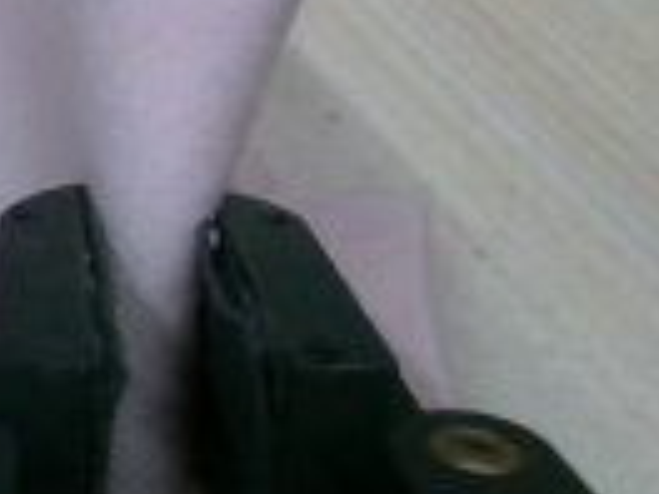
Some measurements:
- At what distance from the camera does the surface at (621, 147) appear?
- 163 millimeters
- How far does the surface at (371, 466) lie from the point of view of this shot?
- 77 millimeters
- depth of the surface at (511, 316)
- 152 millimeters
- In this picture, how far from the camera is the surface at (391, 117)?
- 161 millimeters
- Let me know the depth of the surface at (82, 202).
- 102 millimeters
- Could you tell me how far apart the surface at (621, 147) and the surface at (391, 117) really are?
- 31 millimeters
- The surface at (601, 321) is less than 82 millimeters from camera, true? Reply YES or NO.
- NO
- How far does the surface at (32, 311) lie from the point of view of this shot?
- 80 millimeters
